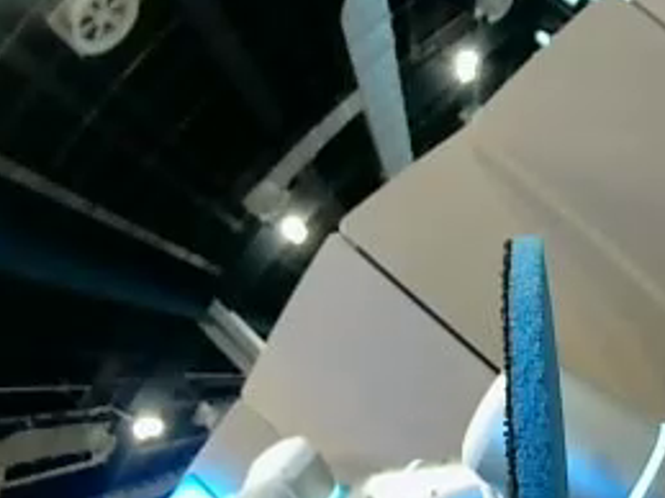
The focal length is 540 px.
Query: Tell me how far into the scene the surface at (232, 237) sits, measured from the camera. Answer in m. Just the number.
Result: 6.2
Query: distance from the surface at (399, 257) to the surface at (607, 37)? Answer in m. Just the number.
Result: 1.2
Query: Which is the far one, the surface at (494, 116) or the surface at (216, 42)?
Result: surface at (216, 42)
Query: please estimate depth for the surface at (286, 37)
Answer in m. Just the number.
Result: 4.8
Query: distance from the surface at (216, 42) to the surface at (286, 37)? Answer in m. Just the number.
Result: 0.7
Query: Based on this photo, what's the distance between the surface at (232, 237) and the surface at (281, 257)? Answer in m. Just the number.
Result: 0.6
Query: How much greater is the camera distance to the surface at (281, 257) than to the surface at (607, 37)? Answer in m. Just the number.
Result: 4.4
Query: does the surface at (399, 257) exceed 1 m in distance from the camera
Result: Yes.
